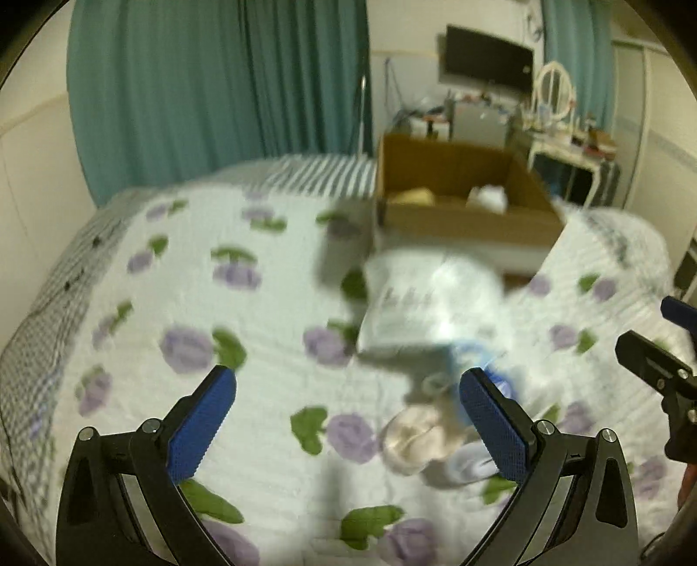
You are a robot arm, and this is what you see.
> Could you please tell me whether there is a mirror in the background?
Yes, there is one.
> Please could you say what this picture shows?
It shows a robot-style gripper above a flowery bedspread in a bedroom, with an open box and several small items lying on the bed.
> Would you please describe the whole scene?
A gripper with blue pads reaches over a bed covered with a white, floral-patterned quilt. An open brown box sits on the bed with a white plastic package and a few small, soft-looking items in front of it. Behind the bed are teal curtains, a dark wall-mounted screen and a white table with an oval mirror.
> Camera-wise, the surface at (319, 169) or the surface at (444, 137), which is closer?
the surface at (319, 169)
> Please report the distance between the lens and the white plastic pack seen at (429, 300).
~22.9 centimetres
